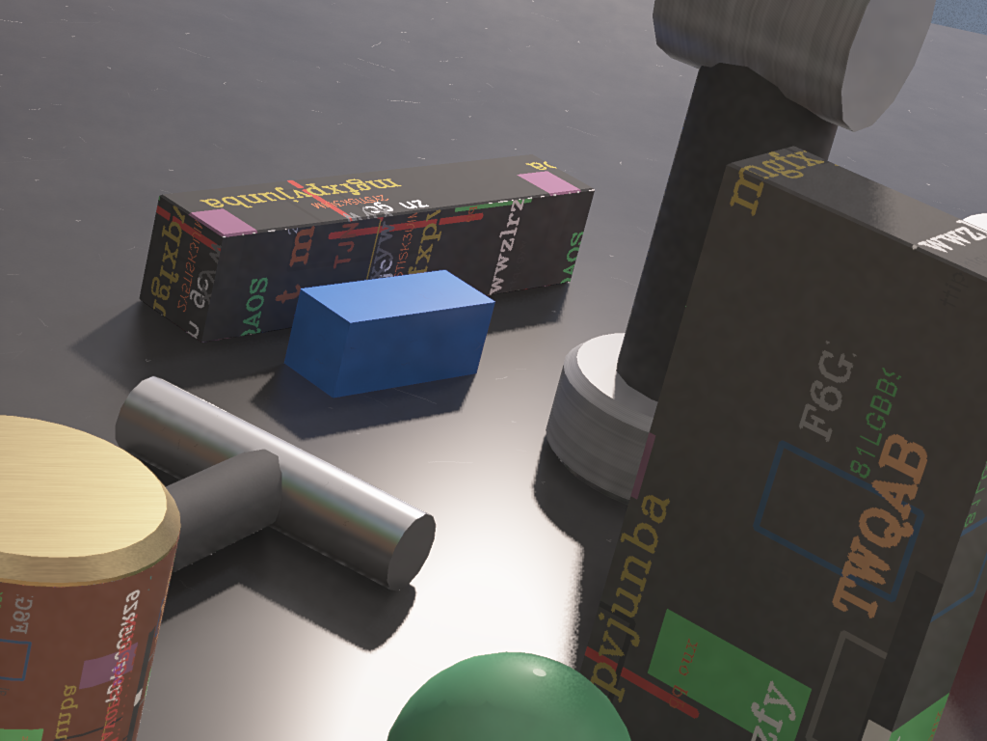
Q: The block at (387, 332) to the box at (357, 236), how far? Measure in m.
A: About 0.061 m.
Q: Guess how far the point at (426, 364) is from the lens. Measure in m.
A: About 0.943 m.
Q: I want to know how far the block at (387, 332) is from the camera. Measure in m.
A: About 0.920 m.
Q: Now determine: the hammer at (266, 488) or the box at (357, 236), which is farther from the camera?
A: The box.
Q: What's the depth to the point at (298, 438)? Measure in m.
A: About 0.879 m.
